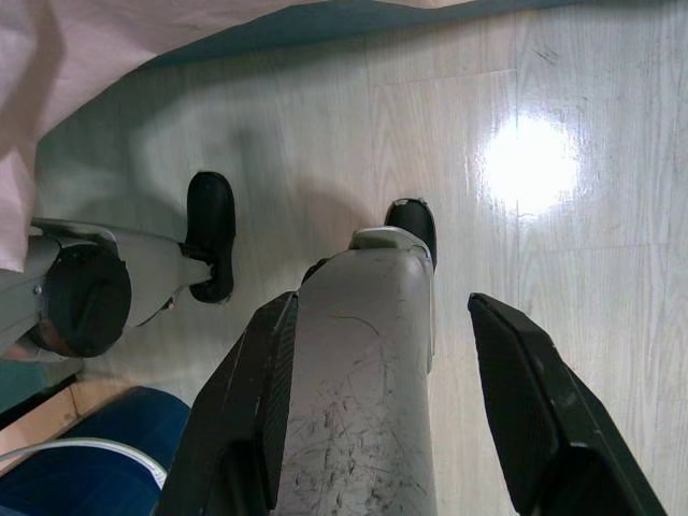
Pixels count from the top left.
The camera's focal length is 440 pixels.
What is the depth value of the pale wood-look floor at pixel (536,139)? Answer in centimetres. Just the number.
55.4
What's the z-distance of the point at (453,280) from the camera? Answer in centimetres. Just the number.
60.8
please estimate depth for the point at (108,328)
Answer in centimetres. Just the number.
32.2
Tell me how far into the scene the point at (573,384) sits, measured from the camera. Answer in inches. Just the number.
3.0
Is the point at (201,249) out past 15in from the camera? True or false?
True.
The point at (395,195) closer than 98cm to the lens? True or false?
True.
